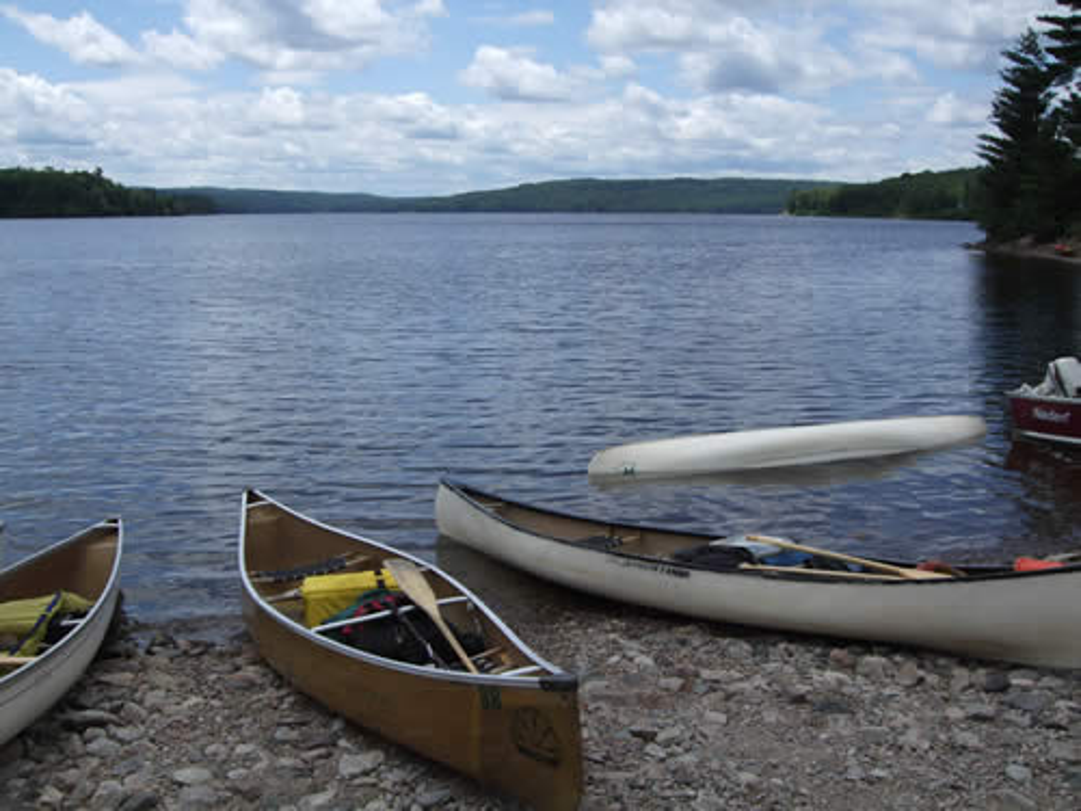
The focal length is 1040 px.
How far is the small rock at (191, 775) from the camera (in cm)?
779.3
